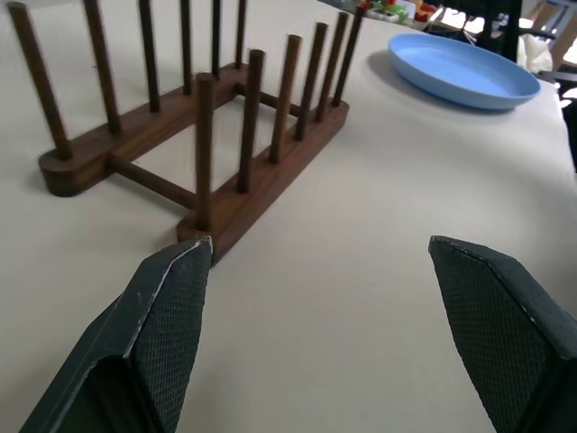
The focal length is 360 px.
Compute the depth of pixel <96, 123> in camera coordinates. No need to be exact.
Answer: 27 cm
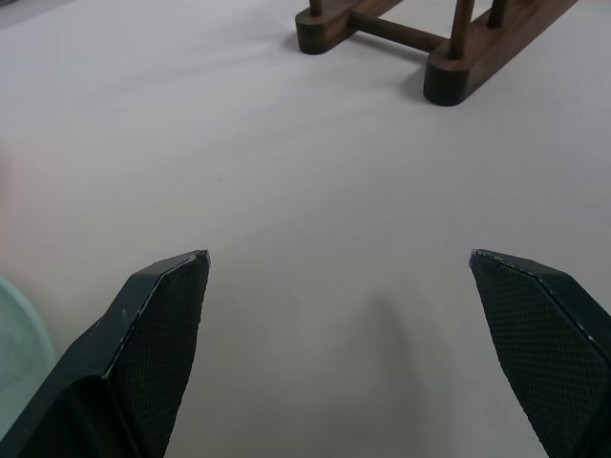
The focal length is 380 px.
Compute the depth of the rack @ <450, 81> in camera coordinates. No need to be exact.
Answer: 19 cm
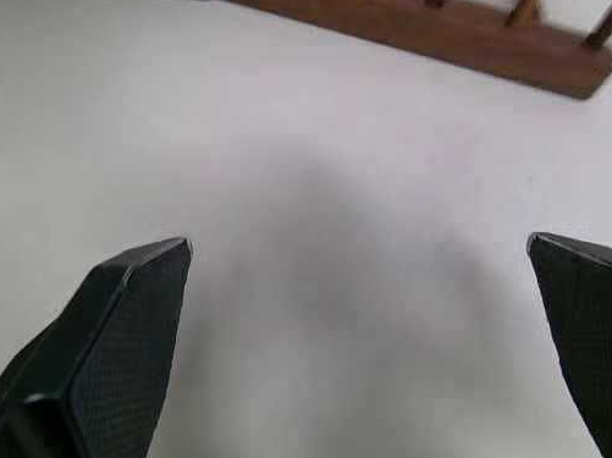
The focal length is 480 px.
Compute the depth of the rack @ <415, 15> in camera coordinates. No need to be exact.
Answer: 20 cm
